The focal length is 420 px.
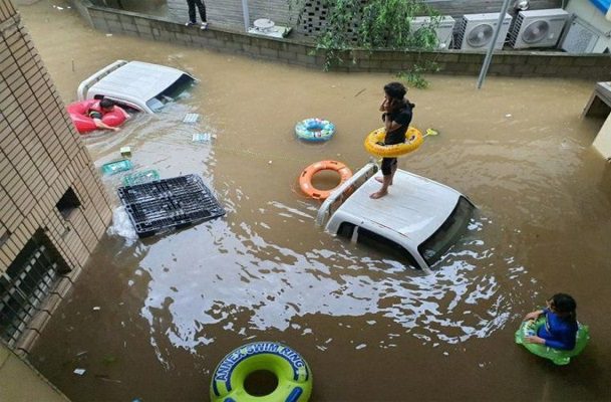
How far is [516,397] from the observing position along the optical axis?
457 cm

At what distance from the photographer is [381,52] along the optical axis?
9898 millimetres

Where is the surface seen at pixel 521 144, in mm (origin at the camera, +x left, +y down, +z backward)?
(-4077, -1071, -7922)

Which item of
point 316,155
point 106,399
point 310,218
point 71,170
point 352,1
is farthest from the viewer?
point 352,1

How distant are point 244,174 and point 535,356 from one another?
5.08 m

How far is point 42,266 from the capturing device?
16.9ft

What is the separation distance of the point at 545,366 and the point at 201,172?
19.2 feet

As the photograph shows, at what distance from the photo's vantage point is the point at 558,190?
6914 millimetres

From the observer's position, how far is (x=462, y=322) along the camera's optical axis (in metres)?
5.23

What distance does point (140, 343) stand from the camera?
506 cm

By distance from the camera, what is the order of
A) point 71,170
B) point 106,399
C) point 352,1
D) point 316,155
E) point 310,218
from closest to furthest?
point 106,399 → point 71,170 → point 310,218 → point 316,155 → point 352,1

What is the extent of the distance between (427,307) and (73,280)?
4.65m

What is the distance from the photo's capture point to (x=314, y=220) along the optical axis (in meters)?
6.48

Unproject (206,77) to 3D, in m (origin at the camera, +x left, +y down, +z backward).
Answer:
(2.40, -2.97, -10.14)

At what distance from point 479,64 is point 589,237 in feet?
17.2

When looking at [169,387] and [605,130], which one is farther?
[605,130]

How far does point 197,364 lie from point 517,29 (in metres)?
11.3

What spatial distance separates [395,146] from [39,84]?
4.38 metres

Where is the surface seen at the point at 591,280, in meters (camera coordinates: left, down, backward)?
(-3.79, 1.06, -5.56)

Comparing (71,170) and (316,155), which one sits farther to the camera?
(316,155)

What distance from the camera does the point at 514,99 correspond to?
9.14 m

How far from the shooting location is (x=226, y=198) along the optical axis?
6.95m
